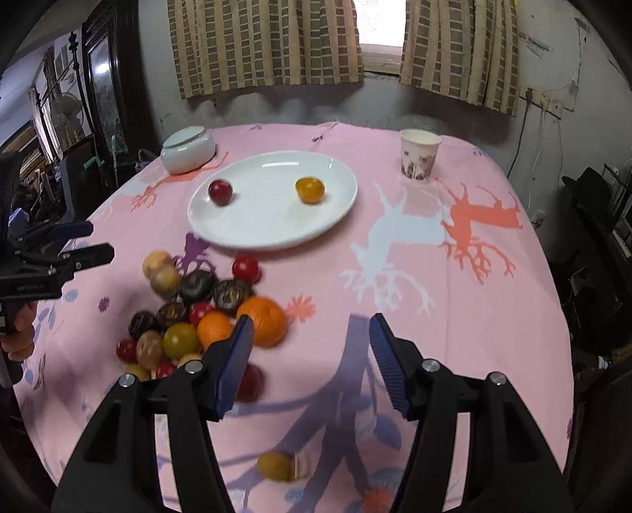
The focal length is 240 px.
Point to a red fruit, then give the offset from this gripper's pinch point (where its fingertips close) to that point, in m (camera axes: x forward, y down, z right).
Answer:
(220, 191), offset (0.218, -0.139, -0.145)

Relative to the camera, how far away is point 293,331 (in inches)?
8.97

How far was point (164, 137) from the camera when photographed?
49.18 inches

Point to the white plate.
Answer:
[273, 233]

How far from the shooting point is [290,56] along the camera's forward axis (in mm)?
647

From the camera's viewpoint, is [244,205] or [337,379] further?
[244,205]

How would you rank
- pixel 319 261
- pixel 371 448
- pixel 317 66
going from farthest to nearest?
pixel 317 66 → pixel 319 261 → pixel 371 448

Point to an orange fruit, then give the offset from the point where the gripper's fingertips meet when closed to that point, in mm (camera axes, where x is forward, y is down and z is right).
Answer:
(310,189), offset (203, -132, -5)

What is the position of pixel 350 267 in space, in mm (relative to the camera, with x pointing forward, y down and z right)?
(277, 11, 43)

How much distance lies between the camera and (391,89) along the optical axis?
77.9 cm

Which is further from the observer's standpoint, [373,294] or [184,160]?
[184,160]

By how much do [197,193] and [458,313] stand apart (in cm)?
40.1

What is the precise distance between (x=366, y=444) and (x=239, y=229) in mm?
299

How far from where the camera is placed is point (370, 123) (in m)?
0.928

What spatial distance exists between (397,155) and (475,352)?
0.402 m

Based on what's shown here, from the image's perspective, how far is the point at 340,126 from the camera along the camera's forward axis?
1.875 ft

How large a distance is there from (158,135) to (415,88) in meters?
1.544

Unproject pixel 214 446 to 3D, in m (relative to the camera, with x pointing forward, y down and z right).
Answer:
(0.151, 0.164, -0.086)

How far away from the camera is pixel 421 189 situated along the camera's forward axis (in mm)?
364

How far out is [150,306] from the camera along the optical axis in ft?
0.835
